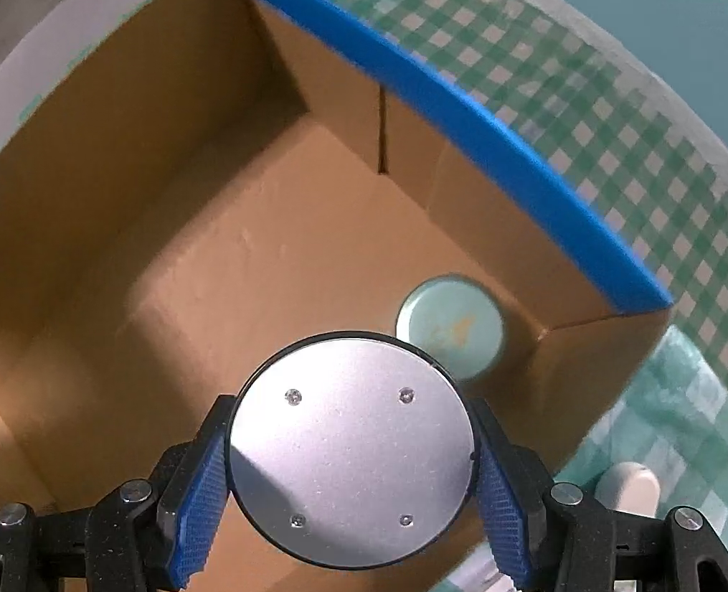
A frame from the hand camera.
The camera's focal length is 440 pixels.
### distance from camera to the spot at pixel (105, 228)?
The scene depth at the spot at pixel (105, 228) is 0.227 meters.

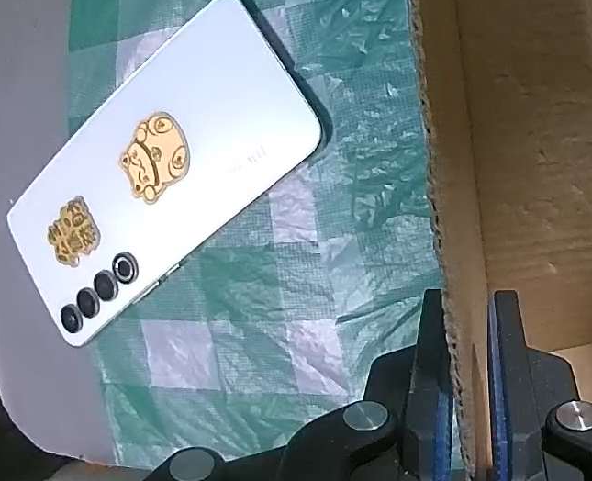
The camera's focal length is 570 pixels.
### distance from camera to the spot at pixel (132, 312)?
The scene depth at the spot at pixel (132, 312) is 0.240 meters.

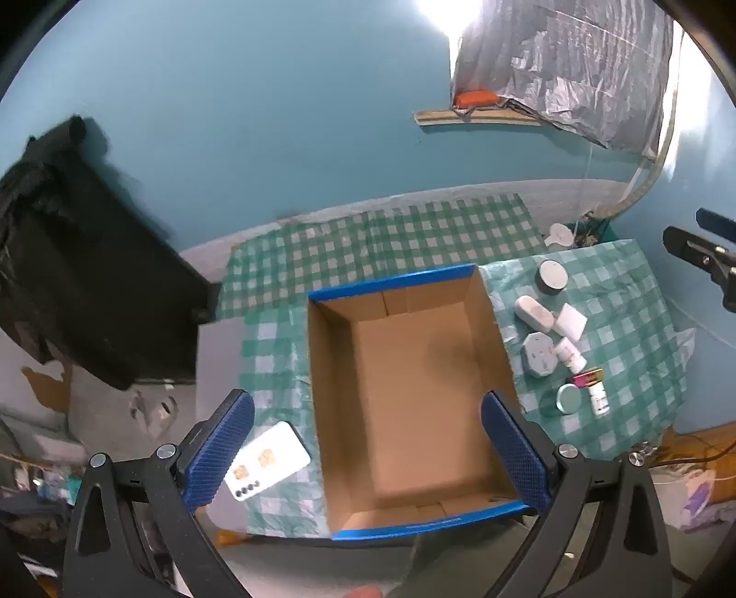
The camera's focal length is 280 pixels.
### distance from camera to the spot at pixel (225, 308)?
The scene depth at the spot at pixel (225, 308) is 0.904 meters.

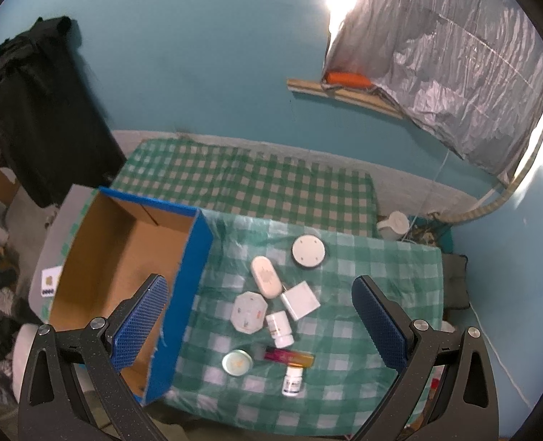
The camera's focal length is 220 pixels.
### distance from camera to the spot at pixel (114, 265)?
The scene depth at the spot at pixel (114, 265) is 0.364 meters.

